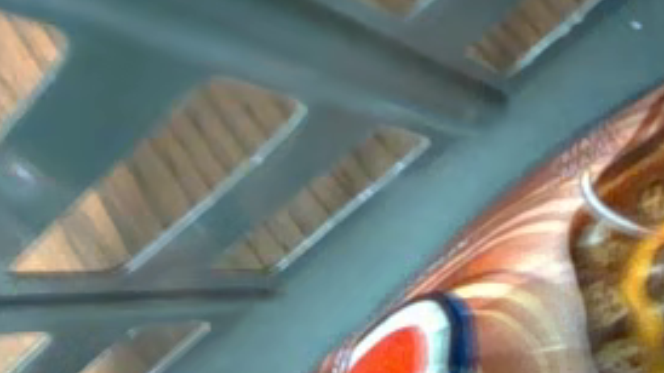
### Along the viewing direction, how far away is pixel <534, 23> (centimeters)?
12.7 cm

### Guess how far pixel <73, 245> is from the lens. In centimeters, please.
17.4 cm

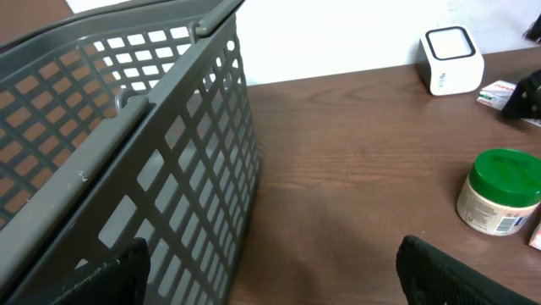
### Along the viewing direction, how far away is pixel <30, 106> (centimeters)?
33.4 cm

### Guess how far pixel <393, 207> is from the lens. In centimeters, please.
37.5 cm

